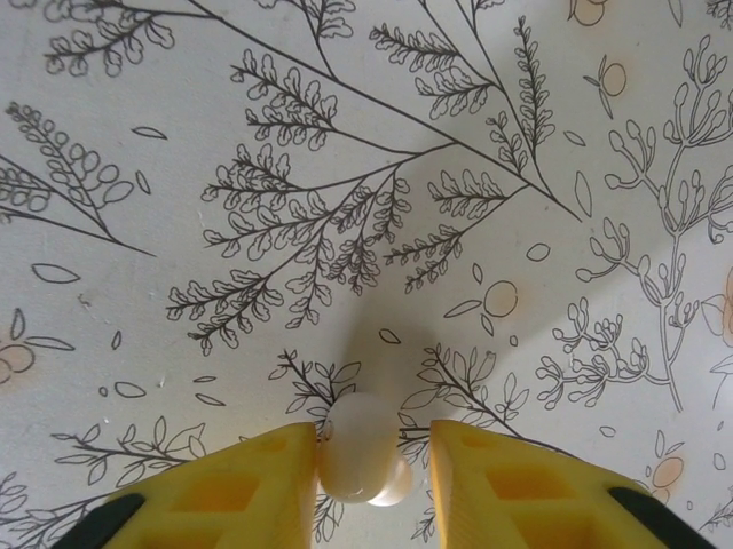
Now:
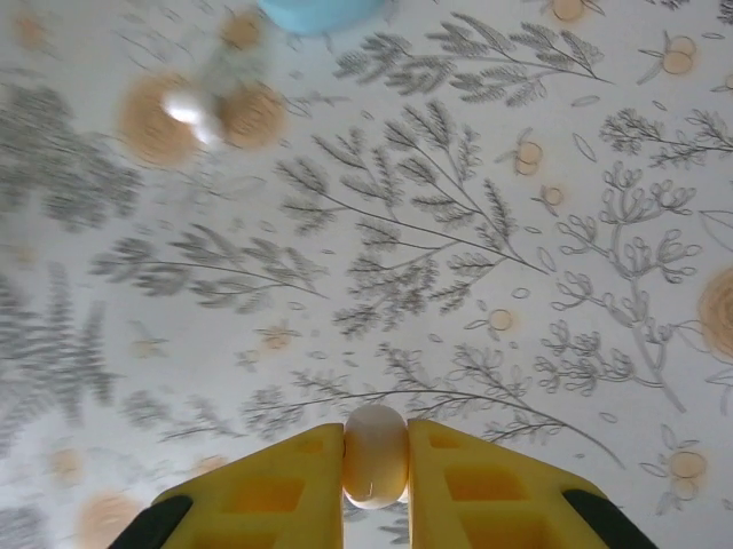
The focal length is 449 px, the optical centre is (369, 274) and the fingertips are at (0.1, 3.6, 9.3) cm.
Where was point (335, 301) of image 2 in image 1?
[170, 262]
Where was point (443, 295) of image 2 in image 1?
[415, 253]
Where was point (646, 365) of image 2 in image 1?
[661, 357]
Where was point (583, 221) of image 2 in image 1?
[643, 133]
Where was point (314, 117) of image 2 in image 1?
out of view
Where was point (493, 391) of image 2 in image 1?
[472, 418]
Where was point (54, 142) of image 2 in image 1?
out of view
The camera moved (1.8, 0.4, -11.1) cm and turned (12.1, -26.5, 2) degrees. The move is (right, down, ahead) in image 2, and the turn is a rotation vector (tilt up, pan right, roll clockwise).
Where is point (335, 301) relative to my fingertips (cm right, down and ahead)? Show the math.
In image 1: (170, 262)
Lens distortion: small
Without the rotation = (170, 262) rotated by (-12.1, 26.5, -2) degrees = (390, 359)
Shift in y = 359 − 301 = 58 px
Pixels from centre = 359 − 274 = 85 px
Depth = (focal length × move down − pixels from centre × move ahead) / shift = (449 × 0.4 − 85 × (-11.1)) / 58 = (179.6 − (-943.5)) / 58 = 1123.1 / 58 = 19.4 cm
Right of the camera = (x − centre x) × depth / focal length = (335 − 369) × 19.4 / 449 = -1.5 cm
Down from the camera = (y − centre y) × depth / focal length = (301 − 274) × 19.4 / 449 = 1.2 cm
Offset = (right, down, depth) − fingertips = (-1.5, 1.2, 19.4) − (0.1, 3.6, 9.3) = (-1.6, -2.4, 10.1) cm
Between the fingers? no
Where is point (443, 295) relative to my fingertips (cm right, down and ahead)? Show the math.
In image 1: (415, 253)
Lens distortion: small
Without the rotation = (415, 253) rotated by (-12.1, 26.5, -2) degrees = (658, 349)
Shift in x = 658 − 443 = 215 px
Pixels from centre = 658 − 369 = 289 px
Depth = (focal length × move right − pixels from centre × move ahead) / shift = (449 × 1.8 − 289 × (-11.1)) / 215 = (808.2 − (-3207.9)) / 215 = 4016.1 / 215 = 18.7 cm
Right of the camera = (x − centre x) × depth / focal length = (443 − 369) × 18.7 / 449 = 3.1 cm
Down from the camera = (y − centre y) × depth / focal length = (295 − 274) × 18.7 / 449 = 0.9 cm
Offset = (right, down, depth) − fingertips = (3.1, 0.9, 18.7) − (0.1, 3.6, 9.3) = (3.0, -2.7, 9.4) cm
Between the fingers? no
